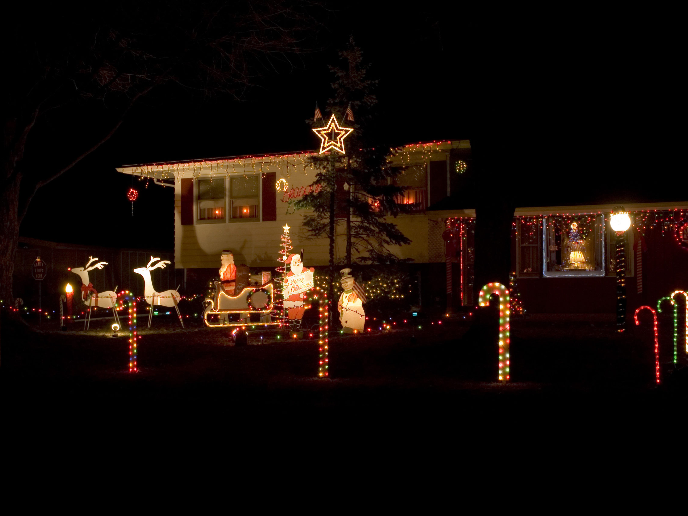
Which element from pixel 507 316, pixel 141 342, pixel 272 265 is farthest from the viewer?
pixel 272 265

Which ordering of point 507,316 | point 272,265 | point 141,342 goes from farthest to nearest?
point 272,265, point 141,342, point 507,316

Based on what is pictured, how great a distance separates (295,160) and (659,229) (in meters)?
10.3

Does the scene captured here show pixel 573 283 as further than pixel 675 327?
Yes

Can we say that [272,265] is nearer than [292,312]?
No

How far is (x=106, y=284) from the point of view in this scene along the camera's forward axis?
2560cm

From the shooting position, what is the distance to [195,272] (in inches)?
904

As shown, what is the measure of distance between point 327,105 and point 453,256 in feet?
17.6

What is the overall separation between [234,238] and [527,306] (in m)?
9.38

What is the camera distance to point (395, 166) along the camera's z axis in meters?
20.4

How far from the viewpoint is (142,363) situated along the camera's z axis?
11.0 metres

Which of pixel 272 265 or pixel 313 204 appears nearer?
pixel 313 204

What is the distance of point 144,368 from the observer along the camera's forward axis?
1042 centimetres

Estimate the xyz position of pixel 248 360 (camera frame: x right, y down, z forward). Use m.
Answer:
(-1.54, 1.65, 11.25)

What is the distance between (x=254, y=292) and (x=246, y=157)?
6.67 metres

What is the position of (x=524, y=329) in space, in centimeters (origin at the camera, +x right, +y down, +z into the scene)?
(381, 151, 1481)

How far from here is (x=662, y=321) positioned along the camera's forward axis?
15988 millimetres

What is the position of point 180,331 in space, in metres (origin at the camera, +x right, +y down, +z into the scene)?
(-3.84, 1.72, 16.37)

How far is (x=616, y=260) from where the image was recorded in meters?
14.2

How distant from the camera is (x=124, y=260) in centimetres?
2640

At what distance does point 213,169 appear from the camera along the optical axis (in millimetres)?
22515

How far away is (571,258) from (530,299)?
155cm

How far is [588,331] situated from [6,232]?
478 inches
